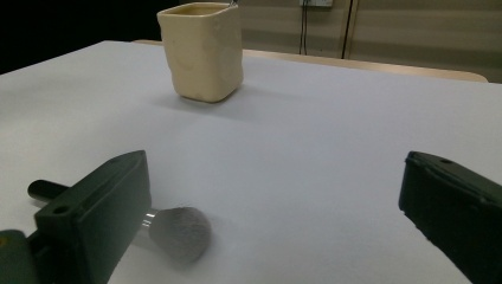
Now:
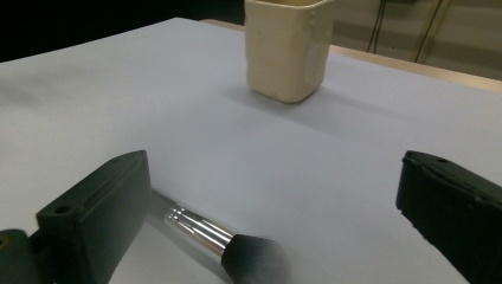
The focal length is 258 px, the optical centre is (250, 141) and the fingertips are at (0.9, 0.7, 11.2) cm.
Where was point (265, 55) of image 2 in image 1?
[184, 61]
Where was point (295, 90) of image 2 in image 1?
[216, 89]
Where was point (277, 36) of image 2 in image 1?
[190, 42]
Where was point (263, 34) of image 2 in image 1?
[178, 43]
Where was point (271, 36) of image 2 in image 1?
[185, 43]
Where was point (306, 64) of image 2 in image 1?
[221, 65]
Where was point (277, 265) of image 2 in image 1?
[193, 223]
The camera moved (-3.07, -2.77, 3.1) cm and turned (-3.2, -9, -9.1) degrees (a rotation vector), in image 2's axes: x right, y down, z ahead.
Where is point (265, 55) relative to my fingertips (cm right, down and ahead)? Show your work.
In image 1: (184, 61)
Lens distortion: small
With the camera's turn undone = (184, 61) rotated by (3.2, 9, 9.1) degrees = (239, 41)
Disparity in x = 239 − 265 = -26 px
Pixels from centre = 239 − 250 = -11 px
Depth = (focal length × move right − pixels from centre × move ahead) / disparity = (258 × (-3.07) − (-11) × 3.1) / (-26) = (-792.06 − (-34.1)) / (-26) = -757.96 / (-26) = 29.2 cm
Right of the camera = (x − centre x) × depth / focal length = (265 − 250) × 29.2 / 258 = 1.7 cm
Down from the camera = (y − centre y) × depth / focal length = (55 − 141) × 29.2 / 258 = -9.7 cm
Offset = (right, down, depth) − fingertips = (1.7, -9.7, 29.2) − (0.9, 0.7, 11.2) = (0.8, -10.4, 18.0) cm
Between the fingers? no
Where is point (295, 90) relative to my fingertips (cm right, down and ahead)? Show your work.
In image 1: (216, 89)
Lens distortion: small
With the camera's turn undone = (216, 89) rotated by (3.2, 9, 9.1) degrees = (266, 73)
Disparity in x = 266 − 295 = -29 px
Pixels from centre = 266 − 250 = 16 px
Depth = (focal length × move right − pixels from centre × move ahead) / disparity = (258 × (-3.07) − 16 × 3.1) / (-29) = (-792.06 − 49.6) / (-29) = -841.66 / (-29) = 29.0 cm
Right of the camera = (x − centre x) × depth / focal length = (295 − 250) × 29.0 / 258 = 5.1 cm
Down from the camera = (y − centre y) × depth / focal length = (90 − 141) × 29.0 / 258 = -5.7 cm
Offset = (right, down, depth) − fingertips = (5.1, -5.7, 29.0) − (0.9, 0.7, 11.2) = (4.2, -6.4, 17.8) cm
Between the fingers? no
